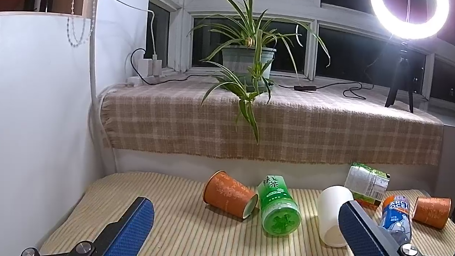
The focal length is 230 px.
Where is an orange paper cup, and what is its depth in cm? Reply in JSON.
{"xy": [230, 198], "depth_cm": 38.6}
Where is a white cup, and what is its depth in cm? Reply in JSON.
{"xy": [333, 217], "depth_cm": 32.2}
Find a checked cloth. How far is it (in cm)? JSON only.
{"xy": [280, 125], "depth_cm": 47.5}
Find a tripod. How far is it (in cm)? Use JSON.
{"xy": [408, 1], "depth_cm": 44.3}
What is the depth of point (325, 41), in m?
1.118
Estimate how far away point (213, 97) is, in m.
0.476
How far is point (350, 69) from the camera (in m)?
1.173
